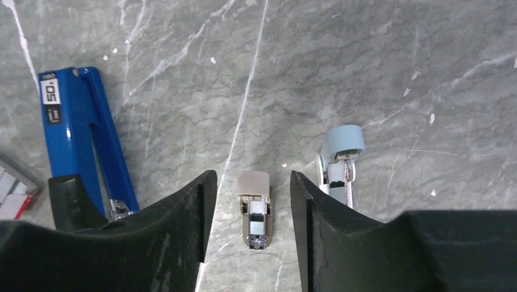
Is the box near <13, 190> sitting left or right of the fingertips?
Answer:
Left.
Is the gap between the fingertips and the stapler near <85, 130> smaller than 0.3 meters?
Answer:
Yes.
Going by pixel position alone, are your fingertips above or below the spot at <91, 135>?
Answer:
Below.
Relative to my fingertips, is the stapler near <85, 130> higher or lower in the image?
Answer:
Higher.
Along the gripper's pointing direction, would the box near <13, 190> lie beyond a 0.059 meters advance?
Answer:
No.
